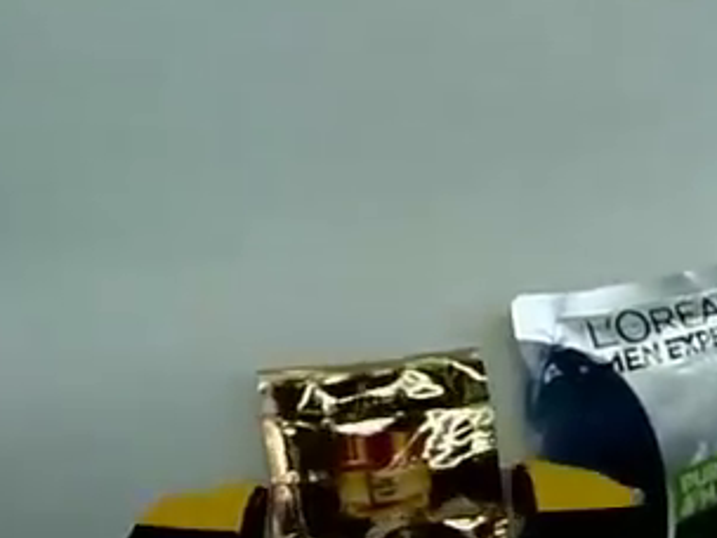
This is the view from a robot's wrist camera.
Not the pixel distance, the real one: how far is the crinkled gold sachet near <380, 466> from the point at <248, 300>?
~6.4 cm

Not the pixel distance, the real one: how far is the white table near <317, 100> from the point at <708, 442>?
~18.2 cm

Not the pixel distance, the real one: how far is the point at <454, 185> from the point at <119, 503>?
~14.7 cm

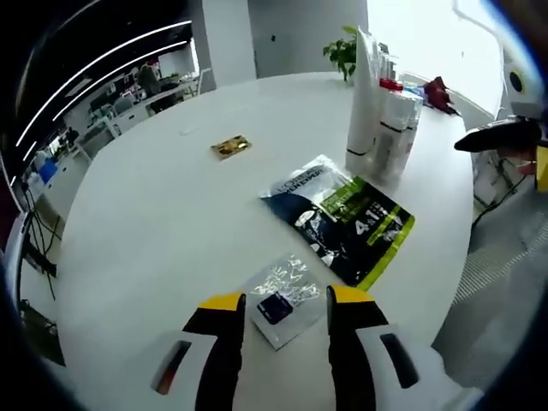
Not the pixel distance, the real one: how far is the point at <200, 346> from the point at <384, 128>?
~23.4 cm

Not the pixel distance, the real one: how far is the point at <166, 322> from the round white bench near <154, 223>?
~13.3 cm

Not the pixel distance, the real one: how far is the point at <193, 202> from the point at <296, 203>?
~13.2 cm

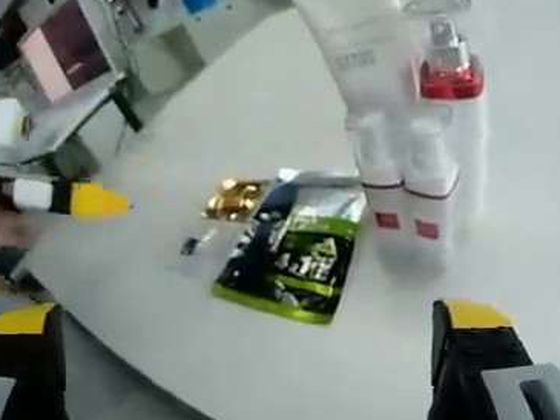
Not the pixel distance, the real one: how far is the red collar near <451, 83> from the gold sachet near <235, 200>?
~26.8 cm

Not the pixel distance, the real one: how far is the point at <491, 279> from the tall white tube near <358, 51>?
~17.4 cm

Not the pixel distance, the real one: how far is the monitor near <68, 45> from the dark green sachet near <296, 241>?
~68.5 cm

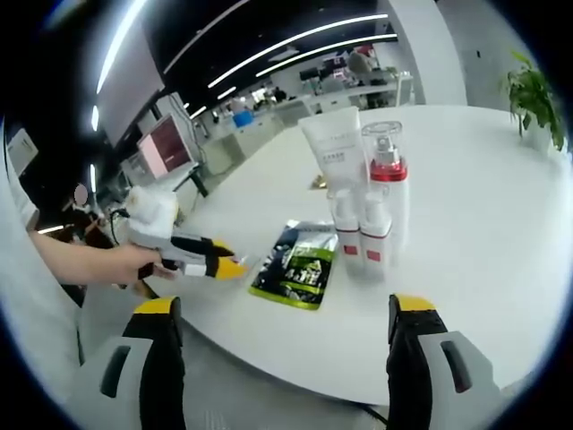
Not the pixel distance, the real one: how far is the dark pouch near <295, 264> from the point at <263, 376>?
~16.7 cm

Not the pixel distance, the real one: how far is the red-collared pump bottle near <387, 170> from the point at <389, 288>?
~13.6 cm

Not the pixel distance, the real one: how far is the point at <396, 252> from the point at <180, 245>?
~31.0 cm

